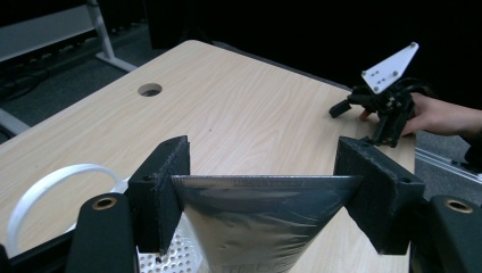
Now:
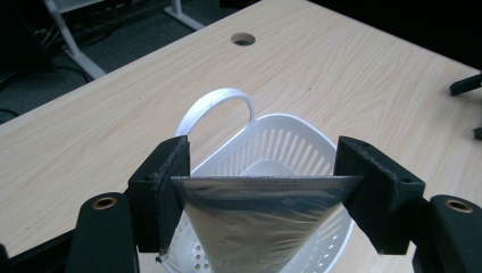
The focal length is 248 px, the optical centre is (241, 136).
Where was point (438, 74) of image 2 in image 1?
[323, 99]
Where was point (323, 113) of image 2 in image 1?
[222, 151]
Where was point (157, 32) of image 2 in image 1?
[90, 78]
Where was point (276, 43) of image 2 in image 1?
[182, 90]
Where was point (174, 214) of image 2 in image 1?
on the gripper
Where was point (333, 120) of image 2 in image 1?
[231, 156]
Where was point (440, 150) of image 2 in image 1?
[322, 169]
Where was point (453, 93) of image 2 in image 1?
[332, 116]
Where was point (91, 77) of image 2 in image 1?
[13, 133]
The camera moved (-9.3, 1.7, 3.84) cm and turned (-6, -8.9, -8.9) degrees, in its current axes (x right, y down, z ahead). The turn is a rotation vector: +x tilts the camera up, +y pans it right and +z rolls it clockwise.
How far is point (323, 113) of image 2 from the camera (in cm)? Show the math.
Match in image 1: (222, 151)
Lens distortion: small
Without the rotation = (222, 151) rotated by (6, 8.9, 8.9) degrees = (260, 125)
Parallax in x = 260 − 323 = -63 px
Pixels from centre = 260 − 241 = 19 px
Depth = (focal length × move right − pixels from centre × move ahead) / parallax = (248 × (-9.3) − 19 × 3.84) / (-63) = (-2306.4 − 72.96) / (-63) = -2379.36 / (-63) = 37.8 cm
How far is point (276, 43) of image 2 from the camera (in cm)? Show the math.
Match in image 1: (182, 90)
Lens distortion: small
Without the rotation = (182, 90) rotated by (6, 8.9, 8.9) degrees = (230, 58)
Parallax in x = 230 − 276 = -46 px
Pixels from centre = 230 − 241 = -11 px
Depth = (focal length × move right − pixels from centre × move ahead) / parallax = (248 × (-9.3) − (-11) × 3.84) / (-46) = (-2306.4 − (-42.24)) / (-46) = -2264.16 / (-46) = 49.2 cm
